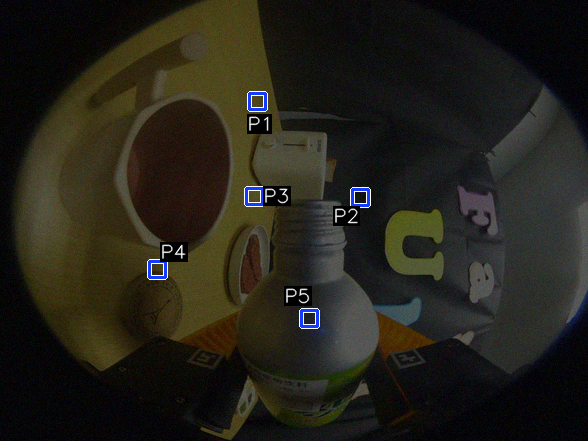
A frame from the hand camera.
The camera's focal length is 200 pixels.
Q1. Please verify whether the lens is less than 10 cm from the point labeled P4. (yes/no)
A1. no

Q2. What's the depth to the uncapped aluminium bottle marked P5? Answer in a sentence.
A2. Along the camera's viewing axis, the uncapped aluminium bottle marked P5 is 6.5 cm out.

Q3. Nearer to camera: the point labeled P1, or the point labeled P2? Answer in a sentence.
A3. The point labeled P1 and the point labeled P2 differ in depth, and the closer of them is the point labeled P1.

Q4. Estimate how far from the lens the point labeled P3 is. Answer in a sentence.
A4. Seen from the camera, the point labeled P3 lies at a depth of 49.1 cm.

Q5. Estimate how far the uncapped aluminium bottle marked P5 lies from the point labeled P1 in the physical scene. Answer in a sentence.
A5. The point labeled P1 and the uncapped aluminium bottle marked P5 sit about 54.0 cm from each other.

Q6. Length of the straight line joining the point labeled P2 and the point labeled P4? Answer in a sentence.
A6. The estimated distance from the point labeled P4 to the point labeled P2 is 75.5 cm.

